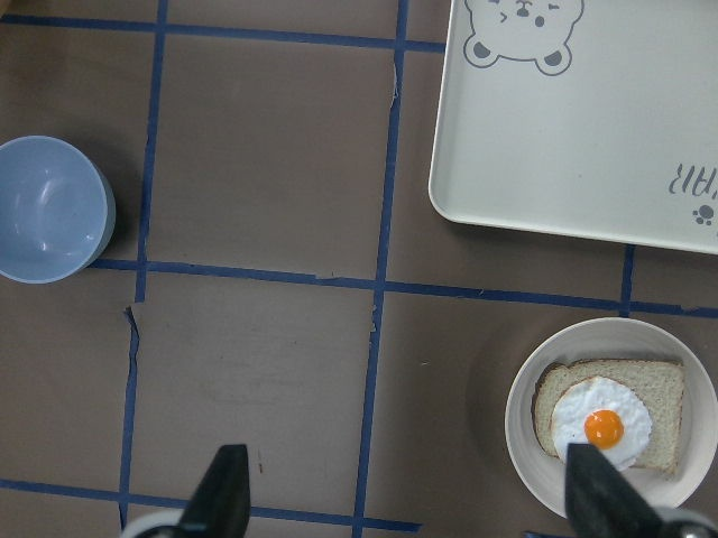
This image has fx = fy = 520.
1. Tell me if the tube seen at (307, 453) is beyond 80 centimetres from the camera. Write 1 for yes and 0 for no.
Not in the image.
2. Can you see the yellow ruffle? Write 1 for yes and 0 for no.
0
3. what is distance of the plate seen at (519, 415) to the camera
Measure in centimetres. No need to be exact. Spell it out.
Fifty centimetres.
